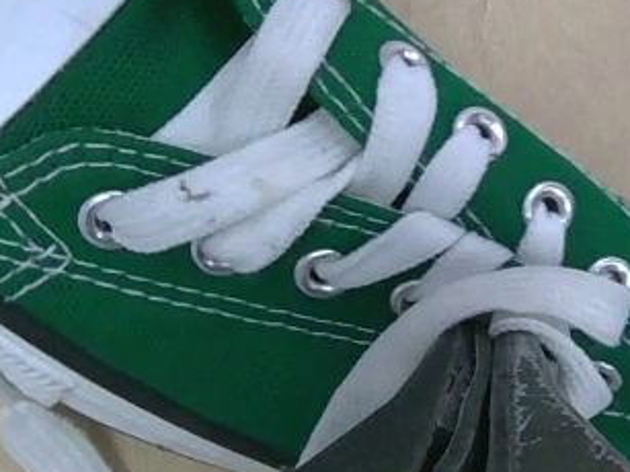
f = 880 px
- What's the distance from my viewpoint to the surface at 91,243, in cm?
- 14.6 centimetres
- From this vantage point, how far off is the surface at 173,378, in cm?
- 15.4 centimetres
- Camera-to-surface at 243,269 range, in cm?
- 14.8 centimetres
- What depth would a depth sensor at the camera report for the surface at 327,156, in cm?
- 14.4 centimetres
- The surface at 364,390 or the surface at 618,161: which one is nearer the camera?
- the surface at 364,390
